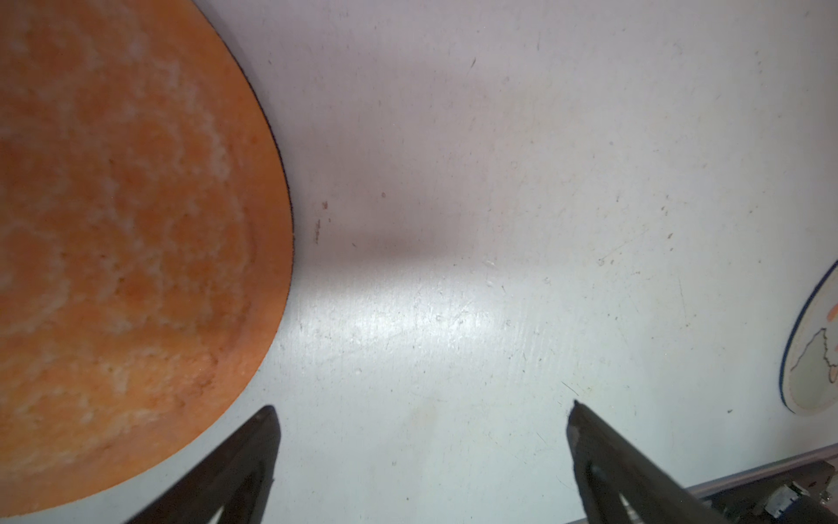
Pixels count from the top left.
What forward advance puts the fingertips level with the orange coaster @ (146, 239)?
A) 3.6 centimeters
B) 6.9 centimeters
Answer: A) 3.6 centimeters
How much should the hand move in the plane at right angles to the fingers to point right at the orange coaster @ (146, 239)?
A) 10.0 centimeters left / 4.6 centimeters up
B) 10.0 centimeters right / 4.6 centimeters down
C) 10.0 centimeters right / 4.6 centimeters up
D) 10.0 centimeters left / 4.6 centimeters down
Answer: A) 10.0 centimeters left / 4.6 centimeters up
